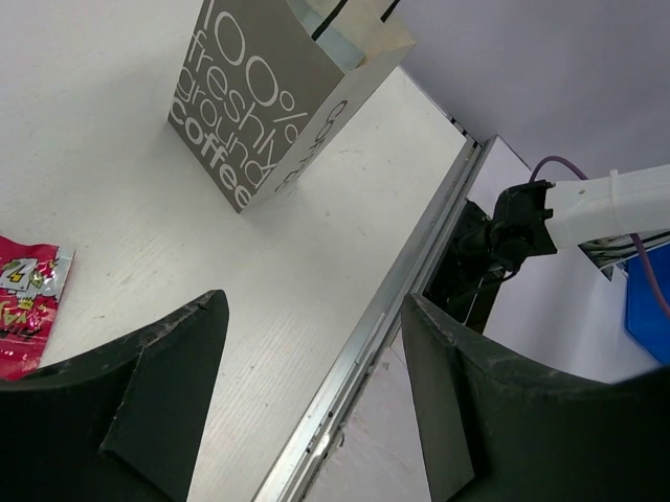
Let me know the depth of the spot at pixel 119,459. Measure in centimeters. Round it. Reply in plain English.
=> The spot at pixel 119,459 appears at a camera distance of 8 centimeters.
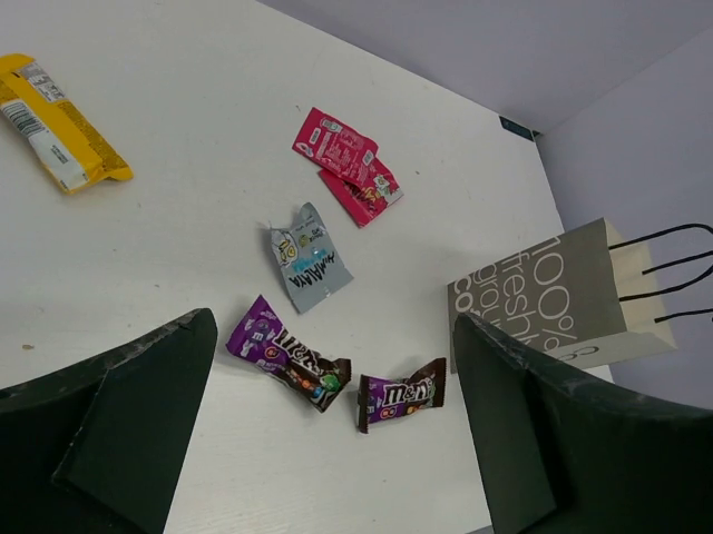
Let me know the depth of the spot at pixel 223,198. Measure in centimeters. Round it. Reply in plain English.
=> The spot at pixel 223,198 appears at a camera distance of 46 centimeters.
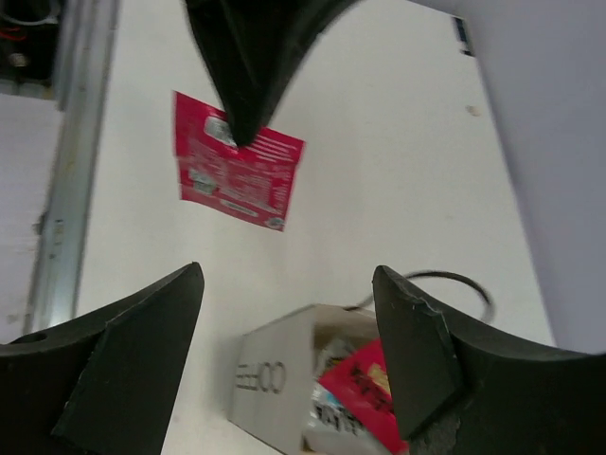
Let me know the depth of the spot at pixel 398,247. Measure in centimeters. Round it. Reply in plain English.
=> The spot at pixel 398,247 appears at a camera distance of 56 centimeters.
